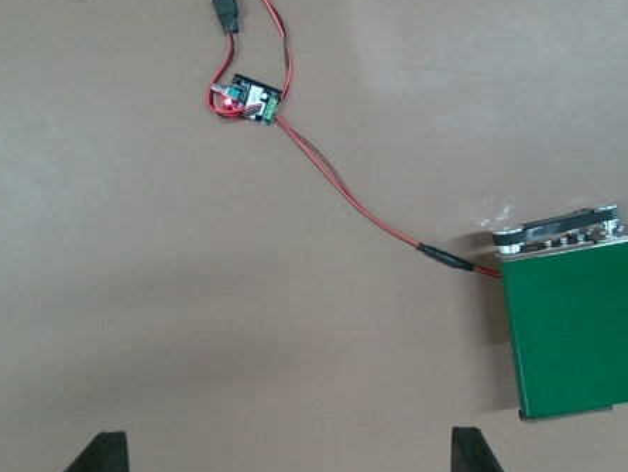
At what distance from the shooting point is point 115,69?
537 millimetres

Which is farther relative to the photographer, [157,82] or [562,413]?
[157,82]

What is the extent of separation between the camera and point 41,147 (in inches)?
21.71

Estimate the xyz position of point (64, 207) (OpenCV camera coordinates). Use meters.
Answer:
(-0.253, -0.029, 0.559)

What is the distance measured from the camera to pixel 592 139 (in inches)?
20.57

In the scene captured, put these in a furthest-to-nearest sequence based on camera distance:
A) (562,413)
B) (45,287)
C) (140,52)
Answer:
(45,287)
(140,52)
(562,413)

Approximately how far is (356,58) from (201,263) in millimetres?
254

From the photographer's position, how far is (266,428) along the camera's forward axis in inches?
22.86

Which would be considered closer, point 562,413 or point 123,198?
point 562,413

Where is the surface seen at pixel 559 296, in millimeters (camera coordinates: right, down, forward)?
(218, 53, 478)

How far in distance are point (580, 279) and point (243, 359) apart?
0.335 m

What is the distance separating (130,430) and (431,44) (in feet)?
1.649

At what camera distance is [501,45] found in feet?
1.690

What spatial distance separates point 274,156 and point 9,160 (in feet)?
0.881

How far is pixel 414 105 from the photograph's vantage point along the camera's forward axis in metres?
0.527

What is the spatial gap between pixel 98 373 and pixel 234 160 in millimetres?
269

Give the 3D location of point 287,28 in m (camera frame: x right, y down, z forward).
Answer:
(-0.026, -0.198, 0.523)

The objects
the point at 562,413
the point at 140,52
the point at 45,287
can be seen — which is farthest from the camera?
the point at 45,287

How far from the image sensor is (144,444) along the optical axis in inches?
23.22

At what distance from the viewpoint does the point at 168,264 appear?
22.10 inches

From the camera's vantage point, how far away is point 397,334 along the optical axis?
55.9 cm

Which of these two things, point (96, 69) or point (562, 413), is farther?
point (96, 69)

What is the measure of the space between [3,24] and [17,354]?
334 millimetres
